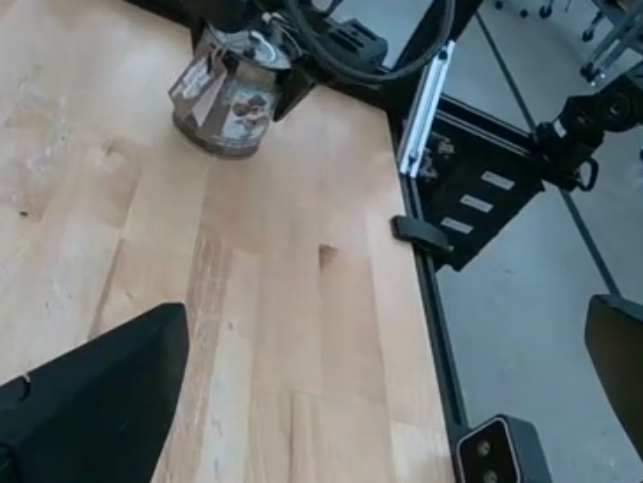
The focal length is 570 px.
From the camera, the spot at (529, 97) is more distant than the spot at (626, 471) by 1.71 m.
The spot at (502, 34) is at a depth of 4.03 m.
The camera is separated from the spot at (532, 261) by 2.21 m.
